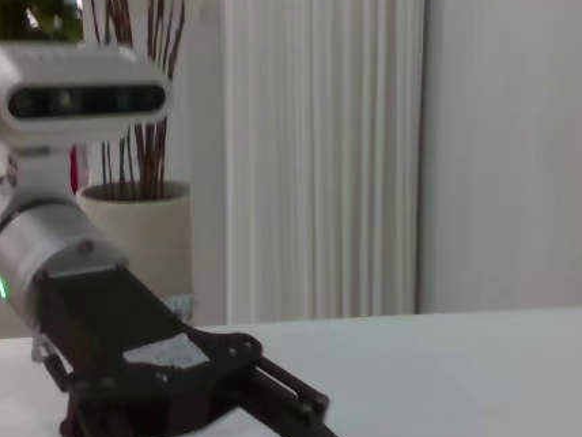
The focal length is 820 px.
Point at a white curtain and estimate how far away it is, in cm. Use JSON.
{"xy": [321, 98], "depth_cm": 160.7}
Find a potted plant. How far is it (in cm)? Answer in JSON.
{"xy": [148, 230], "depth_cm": 211.3}
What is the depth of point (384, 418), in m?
0.528
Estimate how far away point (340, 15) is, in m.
1.548
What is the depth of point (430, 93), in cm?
156.5
